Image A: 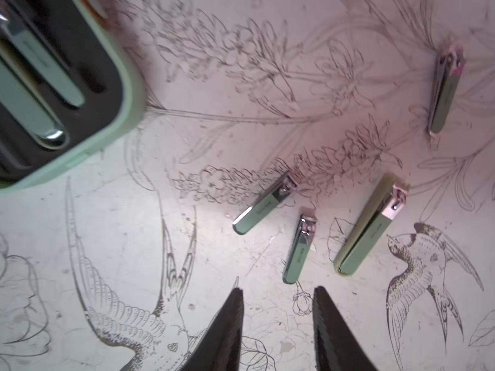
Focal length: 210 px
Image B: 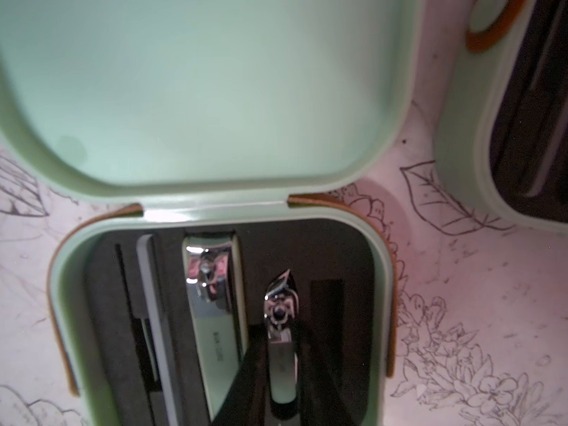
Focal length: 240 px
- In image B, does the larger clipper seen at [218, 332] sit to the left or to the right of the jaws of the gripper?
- Left
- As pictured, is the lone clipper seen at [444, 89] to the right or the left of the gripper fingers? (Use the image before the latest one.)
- Right
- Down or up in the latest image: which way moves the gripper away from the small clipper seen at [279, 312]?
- Down
